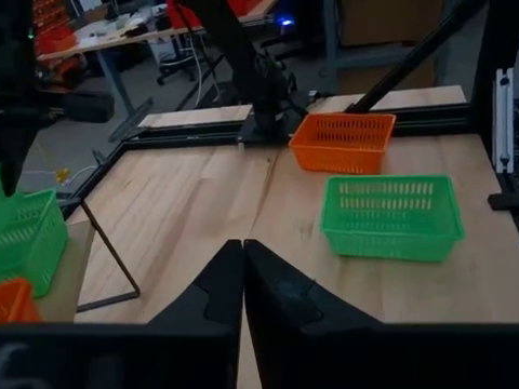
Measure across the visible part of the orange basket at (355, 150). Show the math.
Real size ≈ 16.1 cm
Opposite edges: (290, 142), (386, 144)
Size in the image = sqrt((386 - 290)^2 + (144 - 142)^2) = 96 px
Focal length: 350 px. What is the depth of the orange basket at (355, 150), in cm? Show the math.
Depth = focal length * real size / size in the image = 350 * 16.1 / 96 = 58.7 cm
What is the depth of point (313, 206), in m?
0.556
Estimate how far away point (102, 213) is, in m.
0.696
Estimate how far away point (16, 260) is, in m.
0.316
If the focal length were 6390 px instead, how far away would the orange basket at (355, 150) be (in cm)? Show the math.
Depth = focal length * real size / size in the image = 6390 * 16.1 / 96 = 1071.7 cm
